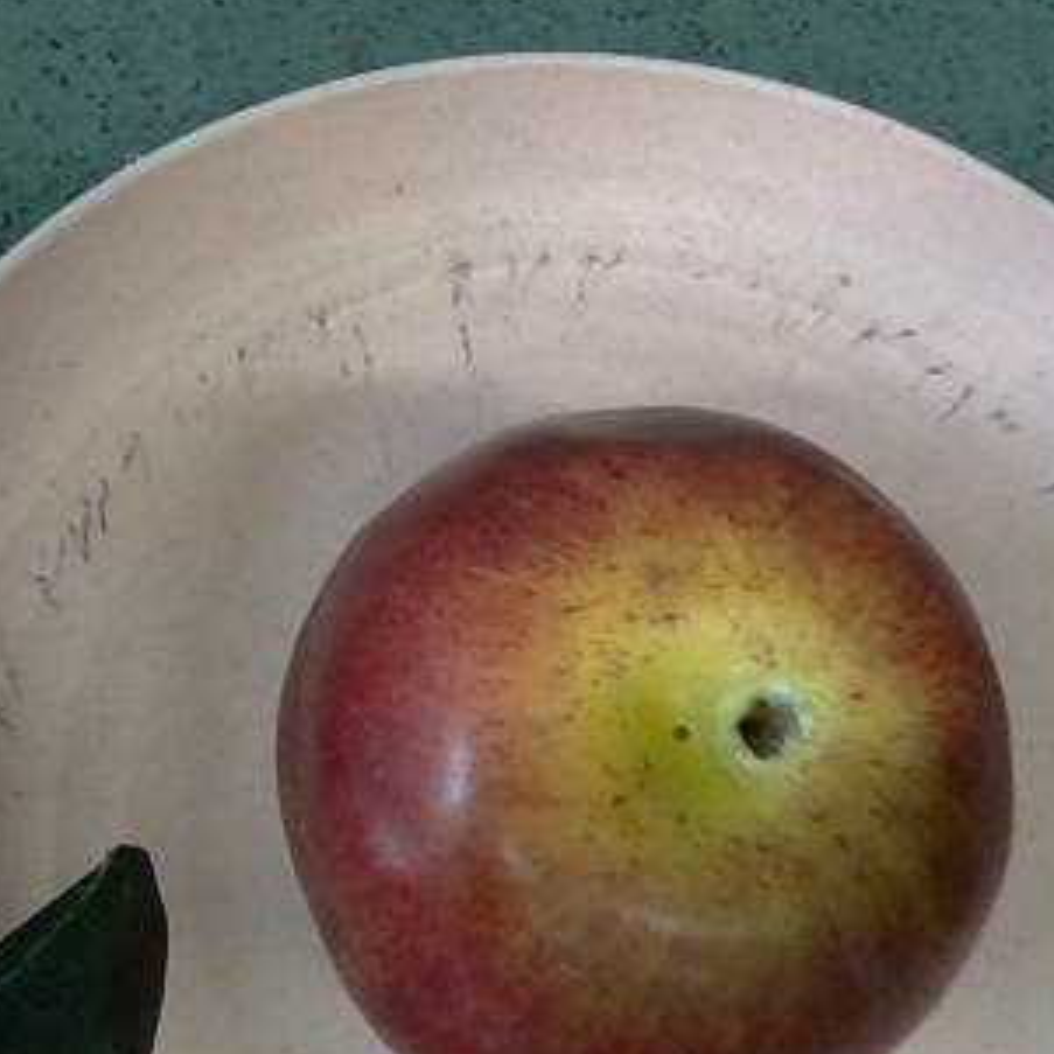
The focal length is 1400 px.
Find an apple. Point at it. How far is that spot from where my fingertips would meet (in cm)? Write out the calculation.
Where the fingertips would meet: pixel (708, 910), depth ~ 10.2 cm
Apple: pixel (646, 796), depth ~ 12.1 cm
Ahead = object depth - fingertip depth = 12.1 - 10.2 = 1.9 cm
Right of the fingertips ~ -0.4 cm
Down from the fingertips ~ -0.6 cm
Straight-line distance = sqrt(ahead**2 + right**2 + down**2) = sqrt(1.9**2 + (-0.4)**2 + (-0.6)**2) = 2.0 cm
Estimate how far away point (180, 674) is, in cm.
18.5
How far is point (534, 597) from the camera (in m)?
0.126
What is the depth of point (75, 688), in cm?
17.9
